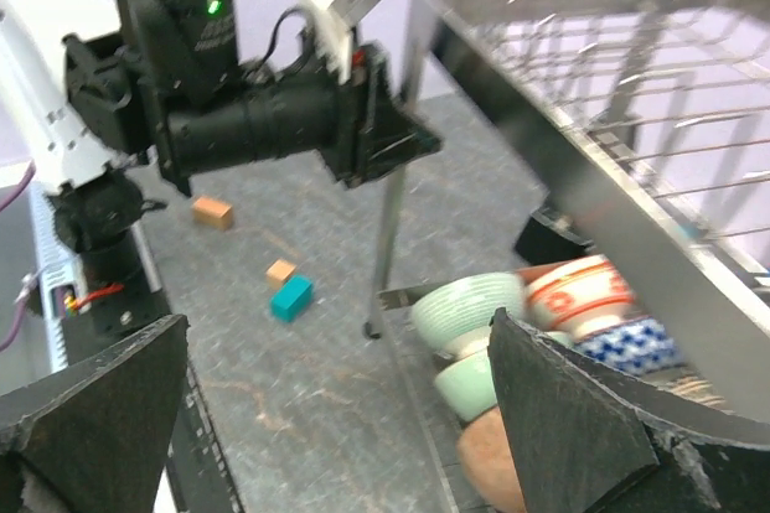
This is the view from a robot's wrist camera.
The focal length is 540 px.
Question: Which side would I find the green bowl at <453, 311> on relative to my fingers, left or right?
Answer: right

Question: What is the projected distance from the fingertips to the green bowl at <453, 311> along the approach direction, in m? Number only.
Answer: 0.182

